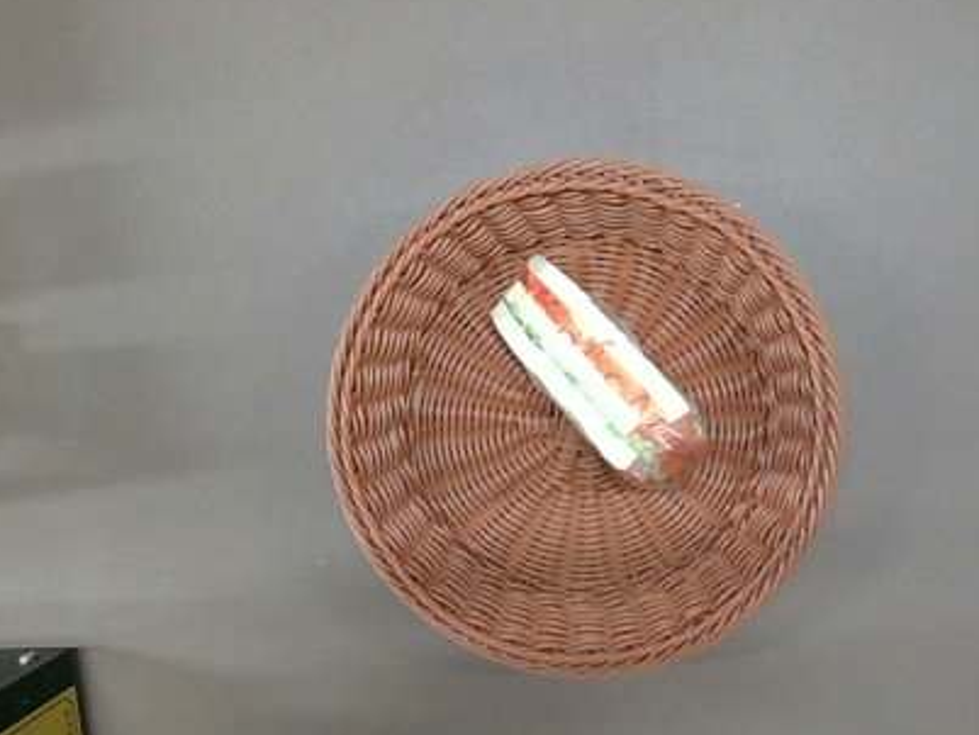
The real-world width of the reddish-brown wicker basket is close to 29.2 centimeters.
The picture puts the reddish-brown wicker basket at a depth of 59.3 centimeters.
